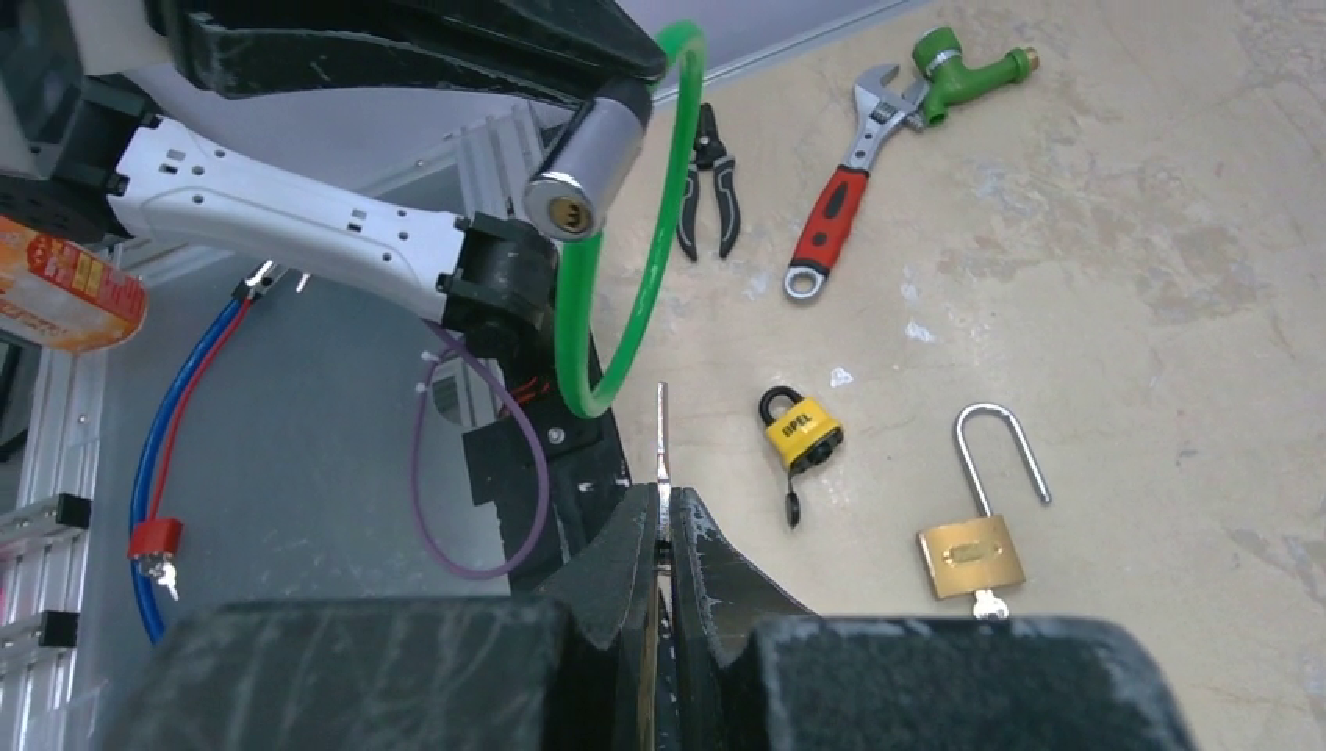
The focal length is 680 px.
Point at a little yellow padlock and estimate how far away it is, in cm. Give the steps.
Location: (802, 431)
Edge pixels: (780, 457), (842, 441)
Span in the image = √((842 - 780)² + (457 - 441)²) = 64 px
Physical span ≈ 4.6 cm
Depth = focal length · physical span / span in the image = 680 · 4.6 / 64 = 48.9 cm
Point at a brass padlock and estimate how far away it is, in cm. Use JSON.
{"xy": [968, 551], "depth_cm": 44.1}
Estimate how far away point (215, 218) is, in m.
0.407
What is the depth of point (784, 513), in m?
0.494
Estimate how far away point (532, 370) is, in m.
0.554
